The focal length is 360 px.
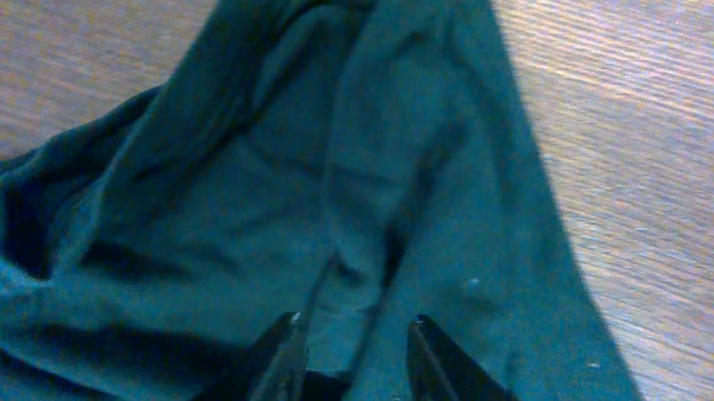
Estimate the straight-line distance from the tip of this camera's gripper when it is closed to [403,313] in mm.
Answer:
46

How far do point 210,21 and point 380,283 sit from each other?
11.7cm

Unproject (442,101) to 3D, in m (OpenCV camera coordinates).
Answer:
(0.034, -0.037, 0.137)

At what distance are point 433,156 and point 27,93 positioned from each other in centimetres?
17.5

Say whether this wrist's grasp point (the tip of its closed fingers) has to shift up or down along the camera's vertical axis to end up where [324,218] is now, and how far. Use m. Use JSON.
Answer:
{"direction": "up", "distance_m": 0.027}

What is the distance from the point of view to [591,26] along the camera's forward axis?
148mm

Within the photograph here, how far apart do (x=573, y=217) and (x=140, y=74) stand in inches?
7.55

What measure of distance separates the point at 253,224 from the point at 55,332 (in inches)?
3.62

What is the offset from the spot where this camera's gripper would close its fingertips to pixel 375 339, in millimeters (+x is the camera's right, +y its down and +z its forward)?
(8, 18, 42)

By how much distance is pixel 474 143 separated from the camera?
13.5cm

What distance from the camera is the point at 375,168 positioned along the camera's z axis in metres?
0.141

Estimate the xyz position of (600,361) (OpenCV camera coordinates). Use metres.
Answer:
(0.097, 0.064, 0.140)

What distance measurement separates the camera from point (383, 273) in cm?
13.8

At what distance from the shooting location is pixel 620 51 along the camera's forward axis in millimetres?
148

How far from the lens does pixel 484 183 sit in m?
0.135

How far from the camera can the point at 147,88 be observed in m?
0.153

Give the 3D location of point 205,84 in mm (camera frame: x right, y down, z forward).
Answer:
(-56, -43, 135)

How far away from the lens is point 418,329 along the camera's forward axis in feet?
0.278

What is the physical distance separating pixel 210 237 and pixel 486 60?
13.1 cm

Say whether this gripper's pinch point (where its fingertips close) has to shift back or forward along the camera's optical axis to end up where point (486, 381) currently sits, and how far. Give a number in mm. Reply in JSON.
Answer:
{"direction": "back", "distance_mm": 35}

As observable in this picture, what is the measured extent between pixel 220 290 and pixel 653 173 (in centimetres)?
18.2

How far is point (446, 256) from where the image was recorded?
0.439 ft
